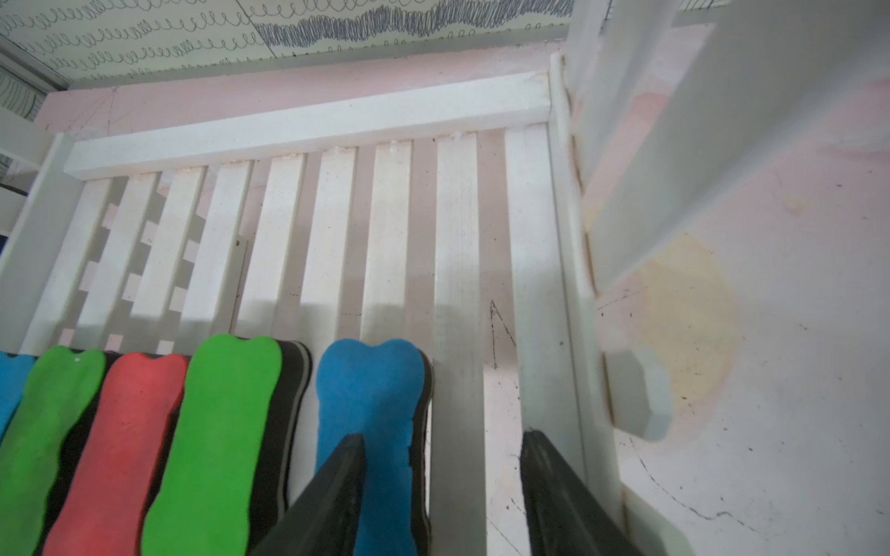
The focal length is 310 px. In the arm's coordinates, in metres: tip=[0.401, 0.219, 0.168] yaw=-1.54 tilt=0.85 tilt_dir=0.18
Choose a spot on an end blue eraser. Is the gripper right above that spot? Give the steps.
End blue eraser: pixel (366, 384)
Spot straight below the gripper: (449, 443)
Offset right in the image: about -0.022 m
Offset up in the image: about 0.017 m
Image right, in the arm's axes = (cos(yaw), sin(yaw)) = (cos(-1.54), sin(-1.54)) = (0.031, -1.000)
Image up, in the arm's axes = (-sin(yaw), cos(yaw)) = (1.000, 0.031)
Move = offset right * image right + offset up * image up = -0.022 * (0.031, -1.000) + 0.017 * (1.000, 0.031) = (0.016, 0.023) m
Goal = tip + move = (0.401, 0.219) + (0.016, 0.023) = (0.417, 0.242) m
Distance to move = sqrt(0.016^2 + 0.023^2) = 0.028 m
Lined up (within 0.02 m)? 0.028 >= 0.02, so no
